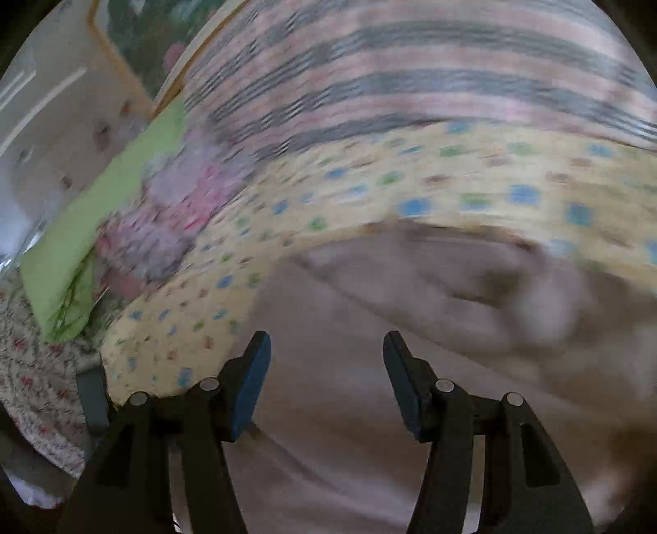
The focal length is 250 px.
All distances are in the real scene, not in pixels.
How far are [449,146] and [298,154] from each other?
314 millimetres

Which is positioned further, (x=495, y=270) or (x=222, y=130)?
(x=222, y=130)

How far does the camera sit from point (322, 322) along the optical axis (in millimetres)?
237

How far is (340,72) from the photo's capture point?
0.993ft

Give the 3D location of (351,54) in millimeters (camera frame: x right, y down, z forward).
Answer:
(38, -318, 267)

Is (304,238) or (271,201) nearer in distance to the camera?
(304,238)

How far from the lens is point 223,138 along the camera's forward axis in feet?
1.841

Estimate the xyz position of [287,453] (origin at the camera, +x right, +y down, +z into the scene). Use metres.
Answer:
(-0.033, 0.156, 0.174)

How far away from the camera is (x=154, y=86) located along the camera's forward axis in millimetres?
764

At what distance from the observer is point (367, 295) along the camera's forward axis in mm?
231

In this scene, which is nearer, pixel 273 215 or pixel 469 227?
pixel 469 227

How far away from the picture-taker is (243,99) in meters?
0.418

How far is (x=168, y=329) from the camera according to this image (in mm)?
390

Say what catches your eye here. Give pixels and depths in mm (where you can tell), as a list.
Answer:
- green pillow (74,229)
- grey garment (369,390): 182 mm

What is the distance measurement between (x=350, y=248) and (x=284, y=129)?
1.116 feet

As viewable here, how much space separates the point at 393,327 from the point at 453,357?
0.191 feet

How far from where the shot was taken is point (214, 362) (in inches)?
11.48

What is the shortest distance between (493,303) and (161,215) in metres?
0.626
